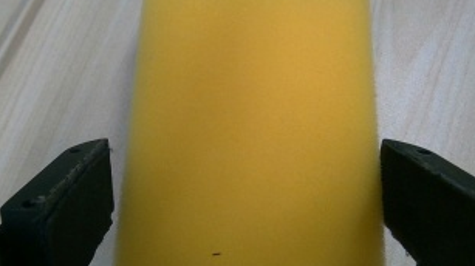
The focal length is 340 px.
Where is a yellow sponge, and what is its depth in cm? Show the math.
Position in the image: (249, 152)
Endpoints: (129, 149), (376, 149)
Apparent size = 376 - 129 = 247 px
Real size ≈ 6.7 cm
Depth = focal length * real size / apparent size = 340 * 6.7 / 247 = 9.2 cm
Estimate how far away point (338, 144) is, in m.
0.090
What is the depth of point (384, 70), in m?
0.131
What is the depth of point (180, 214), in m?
0.087
